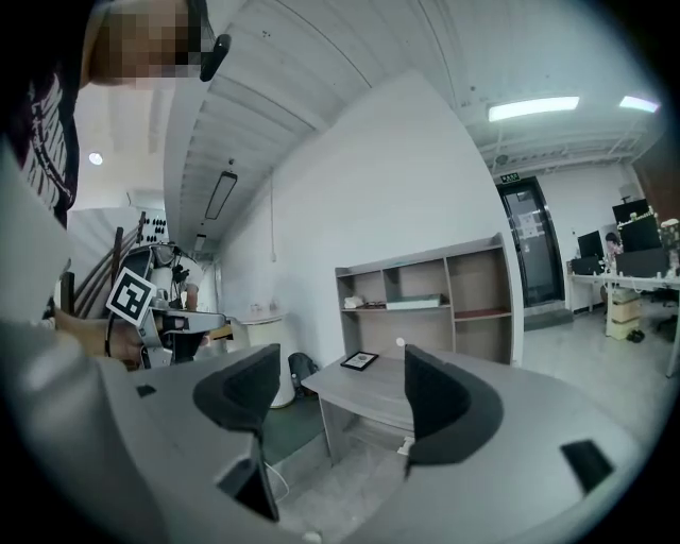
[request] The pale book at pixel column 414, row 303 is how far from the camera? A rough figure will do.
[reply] The pale book at pixel column 414, row 303 sits about 66 centimeters away.
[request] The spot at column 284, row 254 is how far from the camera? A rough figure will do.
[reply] The spot at column 284, row 254 sits about 158 centimeters away.
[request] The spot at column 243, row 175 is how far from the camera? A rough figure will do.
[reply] The spot at column 243, row 175 sits about 187 centimeters away.
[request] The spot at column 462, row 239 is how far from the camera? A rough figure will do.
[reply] The spot at column 462, row 239 sits about 65 centimeters away.
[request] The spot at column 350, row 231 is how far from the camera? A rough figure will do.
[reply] The spot at column 350, row 231 sits about 107 centimeters away.
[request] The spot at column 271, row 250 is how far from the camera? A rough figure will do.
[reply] The spot at column 271, row 250 sits about 176 centimeters away.
